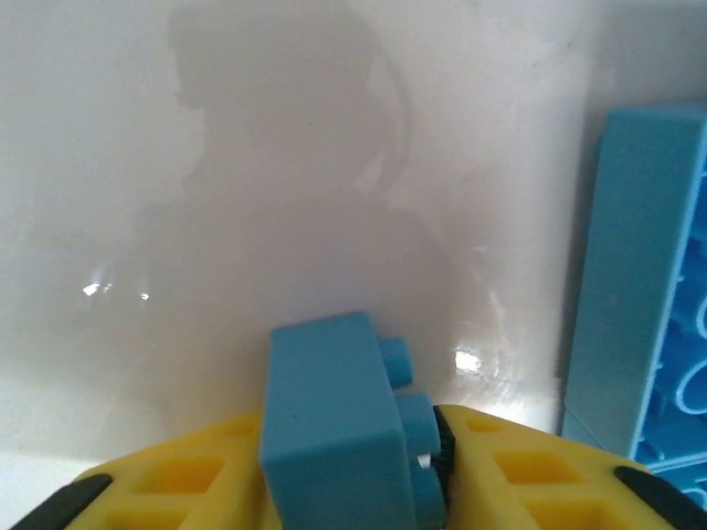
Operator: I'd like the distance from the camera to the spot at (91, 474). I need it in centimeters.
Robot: 6.4
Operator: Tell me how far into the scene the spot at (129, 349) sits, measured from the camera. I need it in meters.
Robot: 0.078
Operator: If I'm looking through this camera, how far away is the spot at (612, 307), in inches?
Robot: 3.1
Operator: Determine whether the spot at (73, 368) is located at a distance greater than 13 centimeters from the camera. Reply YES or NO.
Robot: NO
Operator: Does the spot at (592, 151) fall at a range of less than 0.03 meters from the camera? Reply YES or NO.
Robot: NO
